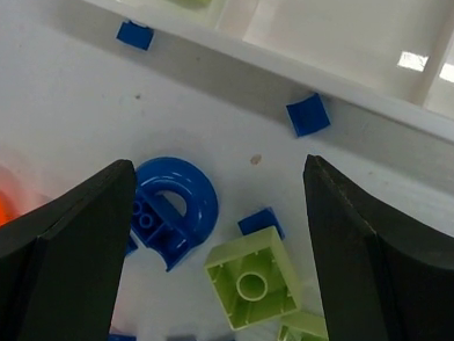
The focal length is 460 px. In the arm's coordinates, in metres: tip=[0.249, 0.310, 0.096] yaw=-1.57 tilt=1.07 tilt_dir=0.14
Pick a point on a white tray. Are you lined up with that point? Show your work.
White tray: at (383, 107)
Going straight down, the gripper lands at: (264, 176)
Error right in the image ≈ 0.053 m
Error up in the image ≈ 0.019 m
Image right, in the arm's axes = (cos(yaw), sin(yaw)) = (cos(-1.57), sin(-1.57)) = (0.001, -1.000)
Image up, in the arm's axes = (-sin(yaw), cos(yaw)) = (1.000, 0.001)
Move = error right * image right + error up * image up = 0.053 * (0.001, -1.000) + 0.019 * (1.000, 0.001) = (0.019, -0.053) m
New position = tip + move = (0.249, 0.310) + (0.019, -0.053) = (0.268, 0.257) m
Distance to move = sqrt(0.019^2 + (-0.053)^2) = 0.056 m
Lined up (within 0.02 m)? 0.056 >= 0.02, so no
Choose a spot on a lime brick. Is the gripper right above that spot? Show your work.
Lime brick: at (255, 281)
Going straight down, the gripper lands at: (264, 176)
Error right in the image ≈ -0.001 m
Error up in the image ≈ -0.045 m
Image right, in the arm's axes = (cos(yaw), sin(yaw)) = (cos(-1.57), sin(-1.57)) = (0.001, -1.000)
Image up, in the arm's axes = (-sin(yaw), cos(yaw)) = (1.000, 0.001)
Move = error right * image right + error up * image up = -0.001 * (0.001, -1.000) + (-0.045) * (1.000, 0.001) = (-0.045, 0.001) m
New position = tip + move = (0.249, 0.310) + (-0.045, 0.001) = (0.204, 0.311) m
Distance to move = sqrt((-0.045)^2 + 0.001^2) = 0.045 m
Lined up (within 0.02 m)? 0.045 >= 0.02, so no
